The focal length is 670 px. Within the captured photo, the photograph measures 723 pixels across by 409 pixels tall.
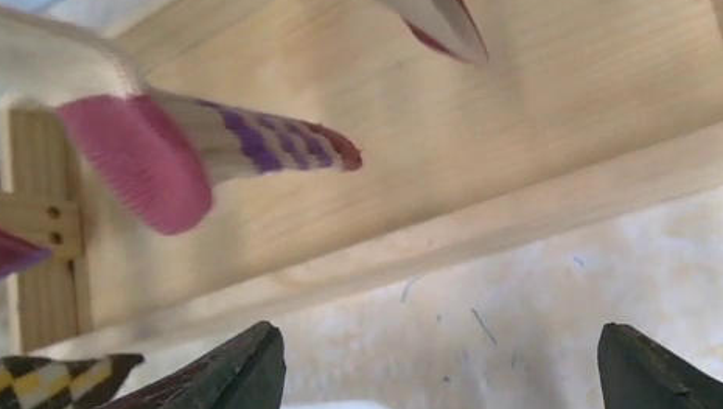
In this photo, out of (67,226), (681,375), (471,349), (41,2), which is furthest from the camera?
(41,2)

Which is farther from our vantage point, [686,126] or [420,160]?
[420,160]

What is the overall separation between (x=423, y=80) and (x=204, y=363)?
0.32 metres

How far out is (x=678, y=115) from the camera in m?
0.32

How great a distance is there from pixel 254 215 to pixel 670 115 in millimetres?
286

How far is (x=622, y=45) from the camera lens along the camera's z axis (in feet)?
1.12

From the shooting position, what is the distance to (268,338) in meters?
0.14

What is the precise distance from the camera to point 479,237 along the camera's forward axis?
0.33 metres

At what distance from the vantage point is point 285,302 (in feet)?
1.38

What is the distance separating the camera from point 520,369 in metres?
0.35

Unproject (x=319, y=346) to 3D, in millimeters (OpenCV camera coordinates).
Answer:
(-26, 92, 441)

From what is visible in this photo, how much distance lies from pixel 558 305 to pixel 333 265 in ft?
0.41

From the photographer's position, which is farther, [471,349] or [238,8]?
[238,8]

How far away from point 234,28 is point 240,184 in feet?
0.39

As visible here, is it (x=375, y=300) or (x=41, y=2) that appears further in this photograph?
(x=41, y=2)

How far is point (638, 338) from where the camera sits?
12.3 cm

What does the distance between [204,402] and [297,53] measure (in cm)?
40.0

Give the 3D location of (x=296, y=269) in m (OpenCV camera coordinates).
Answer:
(-0.035, 0.038, 0.391)

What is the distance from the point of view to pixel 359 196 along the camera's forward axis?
432mm

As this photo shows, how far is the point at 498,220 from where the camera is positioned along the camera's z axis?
320 mm

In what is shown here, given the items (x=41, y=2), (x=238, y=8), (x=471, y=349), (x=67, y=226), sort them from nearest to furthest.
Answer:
(x=471, y=349) → (x=238, y=8) → (x=67, y=226) → (x=41, y=2)

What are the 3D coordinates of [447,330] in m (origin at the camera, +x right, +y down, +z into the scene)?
(0.050, 0.073, 0.386)

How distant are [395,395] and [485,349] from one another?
0.220ft
